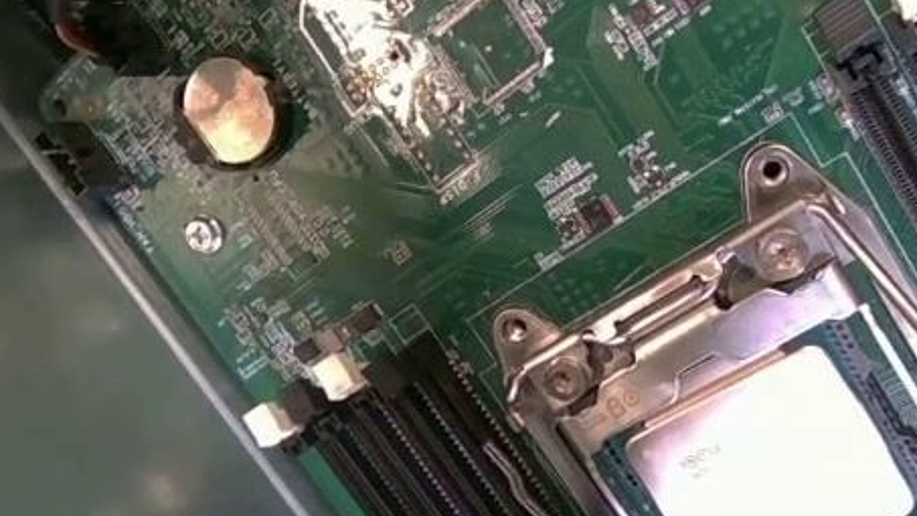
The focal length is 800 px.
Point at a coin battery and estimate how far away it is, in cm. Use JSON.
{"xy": [227, 108], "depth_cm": 15.2}
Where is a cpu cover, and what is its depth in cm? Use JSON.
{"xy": [689, 332], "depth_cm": 14.4}
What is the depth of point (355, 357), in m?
0.169
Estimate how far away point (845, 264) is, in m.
0.136
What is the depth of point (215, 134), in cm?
15.4
